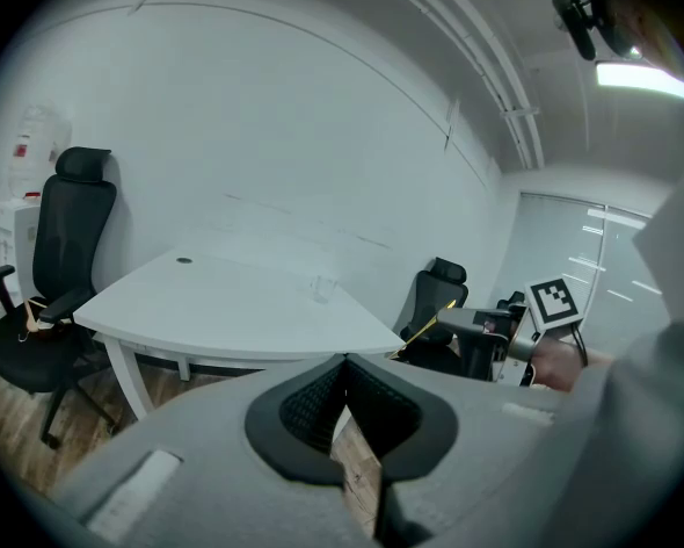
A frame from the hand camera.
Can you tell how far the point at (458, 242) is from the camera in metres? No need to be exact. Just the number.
1.6
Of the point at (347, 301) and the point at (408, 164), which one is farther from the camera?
point at (408, 164)
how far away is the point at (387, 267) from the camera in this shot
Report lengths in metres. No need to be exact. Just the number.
1.2
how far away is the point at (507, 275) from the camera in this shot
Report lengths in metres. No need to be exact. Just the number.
1.7
